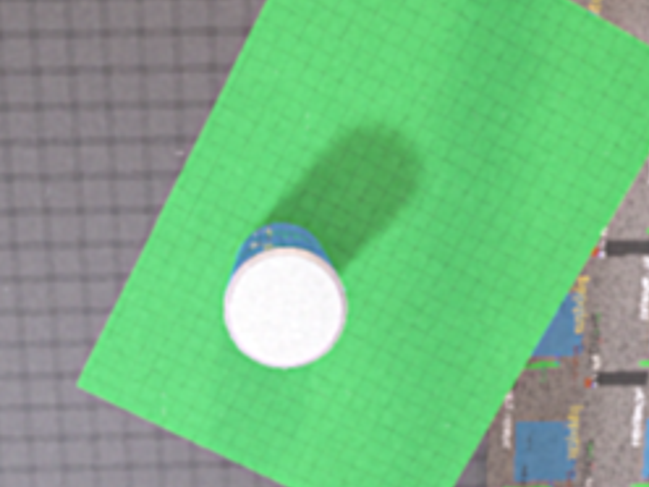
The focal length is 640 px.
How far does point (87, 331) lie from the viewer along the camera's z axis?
458mm

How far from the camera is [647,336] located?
149.3 centimetres

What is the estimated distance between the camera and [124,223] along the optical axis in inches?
17.66

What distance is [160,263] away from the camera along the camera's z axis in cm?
45.5

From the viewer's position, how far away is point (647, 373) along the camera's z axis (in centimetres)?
150.7

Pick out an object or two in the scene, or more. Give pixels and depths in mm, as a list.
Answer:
- can (283, 297): 342 mm

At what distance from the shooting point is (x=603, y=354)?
1490 mm
